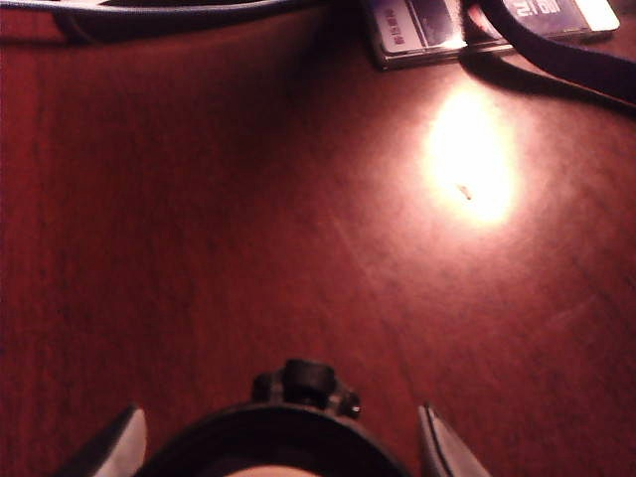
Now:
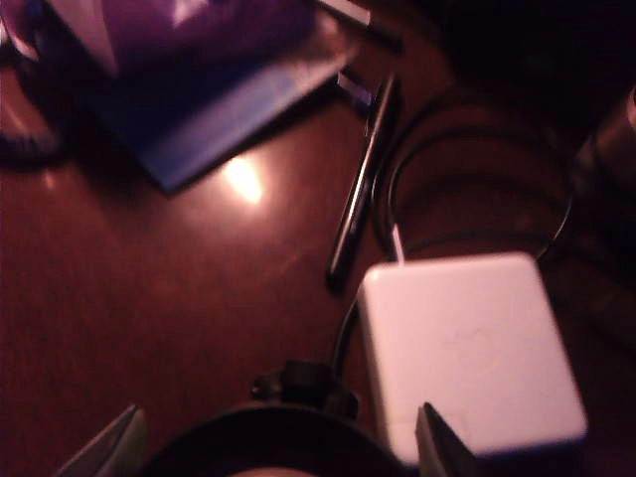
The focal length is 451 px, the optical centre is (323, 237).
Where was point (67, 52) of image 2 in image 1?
out of view
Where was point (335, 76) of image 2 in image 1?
out of view
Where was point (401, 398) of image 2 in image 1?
out of view
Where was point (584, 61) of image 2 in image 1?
out of view
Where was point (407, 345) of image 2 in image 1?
out of view
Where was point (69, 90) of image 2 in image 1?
out of view
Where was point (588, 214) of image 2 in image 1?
out of view
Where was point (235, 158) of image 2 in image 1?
out of view
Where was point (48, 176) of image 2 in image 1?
out of view
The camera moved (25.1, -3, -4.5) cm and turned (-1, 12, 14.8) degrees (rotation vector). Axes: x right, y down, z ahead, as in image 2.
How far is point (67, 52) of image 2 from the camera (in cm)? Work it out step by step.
In image 1: out of view, so can't triangulate
Estimated depth ≈ 25.6 cm
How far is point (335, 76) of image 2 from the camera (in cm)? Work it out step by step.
In image 1: out of view, so can't triangulate
Estimated depth ≈ 28.0 cm
